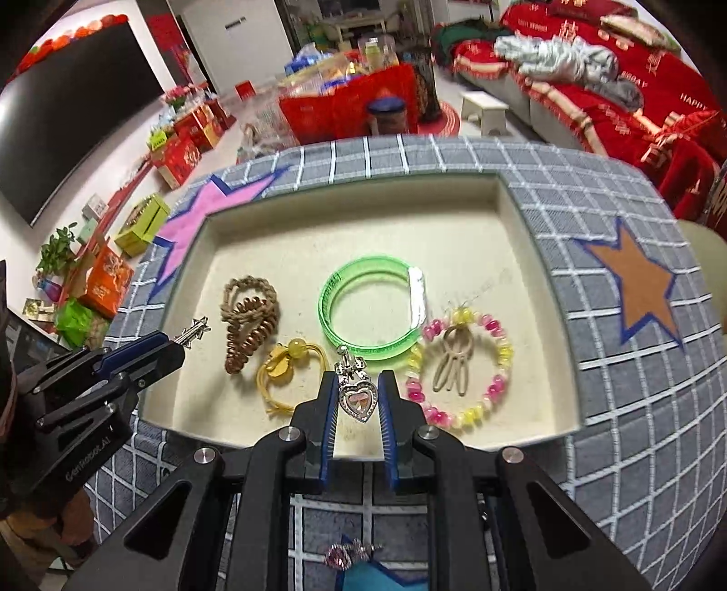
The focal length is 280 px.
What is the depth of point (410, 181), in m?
0.22
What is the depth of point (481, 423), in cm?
14.3
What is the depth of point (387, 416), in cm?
8.8
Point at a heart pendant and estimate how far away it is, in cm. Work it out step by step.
Position in the image: (357, 397)
Opposite edges: (347, 413), (370, 381)
Size in pixels = sqrt((370 - 347)^2 + (413 - 381)^2) = 39 px
Real size ≈ 1.8 cm
Distance = focal length * real size / size in pixels = 280 * 1.8 / 39 = 12.9 cm
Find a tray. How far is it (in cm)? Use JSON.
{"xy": [460, 228], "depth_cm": 21.5}
